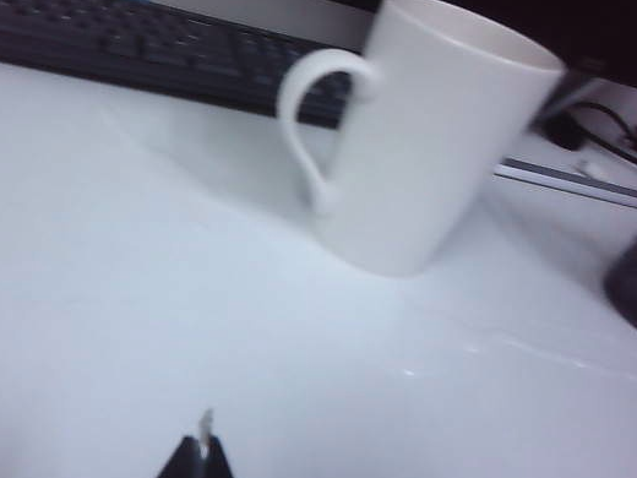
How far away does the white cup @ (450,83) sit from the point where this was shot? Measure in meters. 0.229
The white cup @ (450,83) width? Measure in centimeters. 10.1
